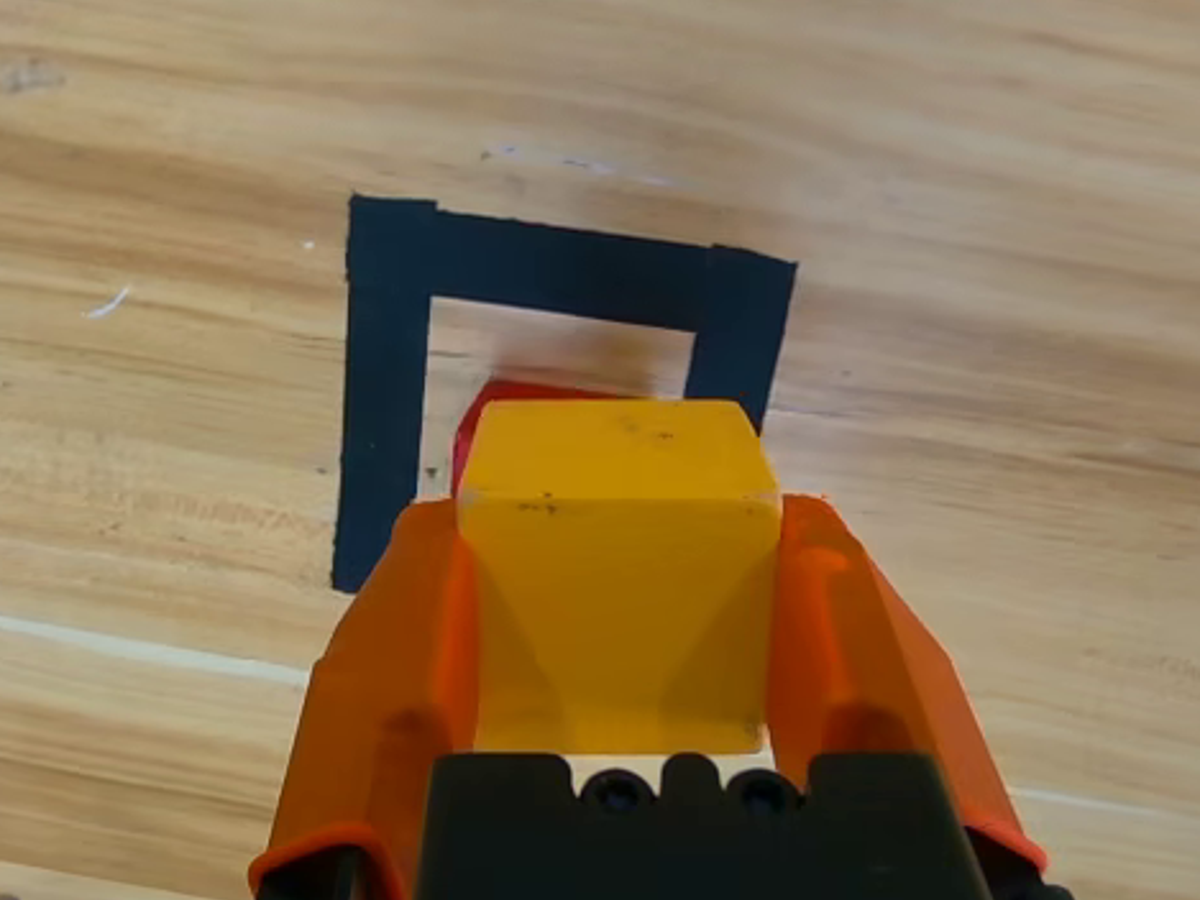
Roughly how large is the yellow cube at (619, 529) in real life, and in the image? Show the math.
Physical size ≈ 5.4 cm
Endpoints: (619, 402), (619, 752)
Apparent size = 752 − 402 = 350 px
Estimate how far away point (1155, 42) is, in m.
0.202
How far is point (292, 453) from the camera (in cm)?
25.4
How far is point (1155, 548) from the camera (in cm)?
24.2
